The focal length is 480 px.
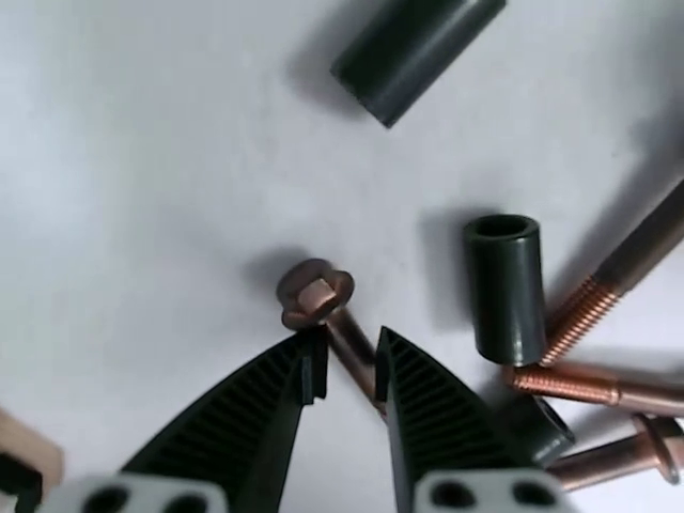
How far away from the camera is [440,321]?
5.75 inches

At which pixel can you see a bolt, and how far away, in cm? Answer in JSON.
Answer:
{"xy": [314, 296], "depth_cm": 12.6}

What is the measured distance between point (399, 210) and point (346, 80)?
0.040 m

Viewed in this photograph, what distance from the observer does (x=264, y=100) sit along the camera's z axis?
0.119 metres

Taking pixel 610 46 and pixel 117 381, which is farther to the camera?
pixel 117 381

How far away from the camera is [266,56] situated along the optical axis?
0.115 m

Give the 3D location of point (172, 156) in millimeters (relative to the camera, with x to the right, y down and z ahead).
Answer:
(-43, -25, 122)

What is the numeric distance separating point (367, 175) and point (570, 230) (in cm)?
6.1

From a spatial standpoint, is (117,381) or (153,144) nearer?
(153,144)

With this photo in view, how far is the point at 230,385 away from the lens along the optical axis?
104mm

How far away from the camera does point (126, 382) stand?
0.144 metres

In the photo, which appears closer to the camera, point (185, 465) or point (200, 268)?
point (185, 465)

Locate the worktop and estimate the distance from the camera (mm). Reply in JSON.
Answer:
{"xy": [128, 191], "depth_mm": 124}

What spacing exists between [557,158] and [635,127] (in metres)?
0.022

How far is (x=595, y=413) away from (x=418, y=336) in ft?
0.212

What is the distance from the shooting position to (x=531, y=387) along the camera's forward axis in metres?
0.140

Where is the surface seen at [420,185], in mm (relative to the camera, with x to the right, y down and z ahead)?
(21, -19, 130)

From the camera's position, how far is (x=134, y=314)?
13.7cm

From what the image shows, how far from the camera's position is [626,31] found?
121 mm
